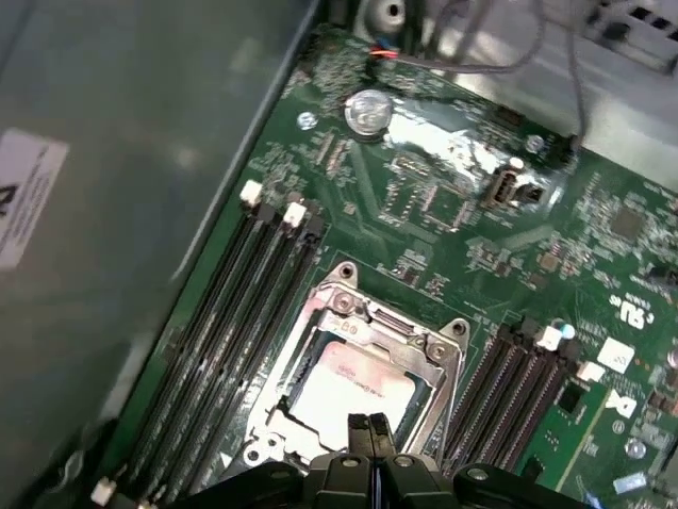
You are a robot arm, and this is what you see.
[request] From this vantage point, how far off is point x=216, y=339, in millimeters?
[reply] About 187 millimeters.
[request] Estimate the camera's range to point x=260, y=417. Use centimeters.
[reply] About 18.9 centimeters.
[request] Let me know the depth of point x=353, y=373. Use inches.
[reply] About 7.1 inches.
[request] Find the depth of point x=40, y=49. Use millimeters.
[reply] About 75 millimeters.
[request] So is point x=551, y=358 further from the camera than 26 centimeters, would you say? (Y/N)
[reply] N.
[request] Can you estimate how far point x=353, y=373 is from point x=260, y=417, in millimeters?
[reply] About 49 millimeters.
